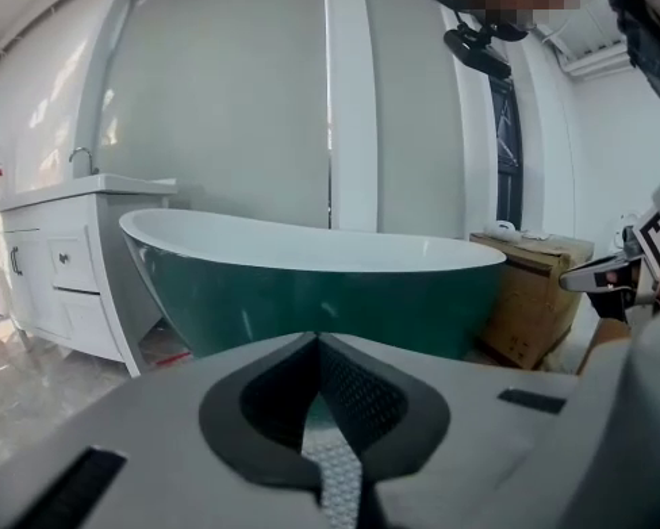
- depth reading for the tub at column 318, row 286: 31 centimetres
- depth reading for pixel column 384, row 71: 95 centimetres
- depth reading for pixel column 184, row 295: 27 centimetres
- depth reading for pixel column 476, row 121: 104 centimetres
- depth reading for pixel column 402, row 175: 117 centimetres
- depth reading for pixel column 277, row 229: 91 centimetres
